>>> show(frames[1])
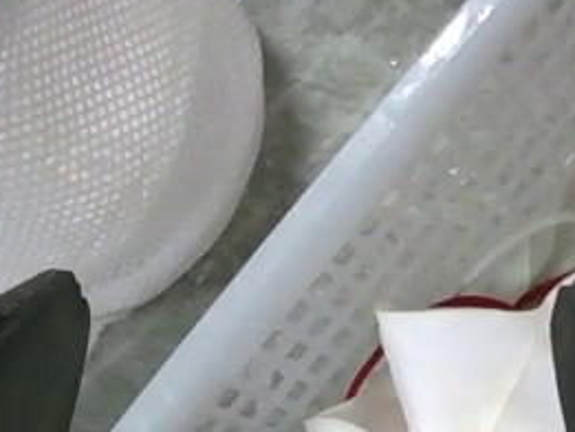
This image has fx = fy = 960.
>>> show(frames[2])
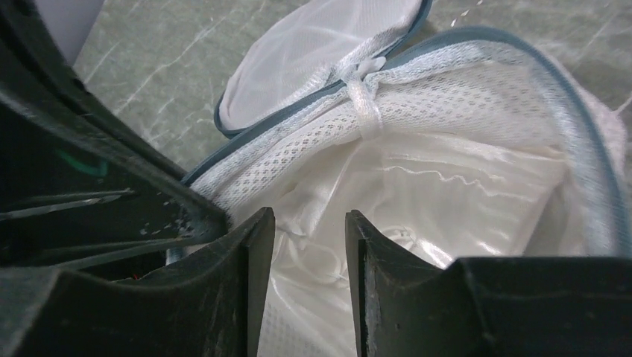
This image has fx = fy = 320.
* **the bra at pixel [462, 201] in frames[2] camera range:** 0.17 m.
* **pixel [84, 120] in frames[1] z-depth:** 0.29 m.
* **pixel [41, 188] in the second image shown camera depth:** 0.12 m.
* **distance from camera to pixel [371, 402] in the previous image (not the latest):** 0.29 m.
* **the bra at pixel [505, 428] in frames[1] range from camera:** 0.24 m.
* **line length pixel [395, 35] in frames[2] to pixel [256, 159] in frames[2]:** 0.09 m.
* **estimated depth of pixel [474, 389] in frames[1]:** 0.25 m.
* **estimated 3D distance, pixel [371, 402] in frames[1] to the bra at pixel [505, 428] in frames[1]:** 0.06 m.
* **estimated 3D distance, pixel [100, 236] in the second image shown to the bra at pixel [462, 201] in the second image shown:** 0.17 m.
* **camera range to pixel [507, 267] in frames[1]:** 0.32 m.
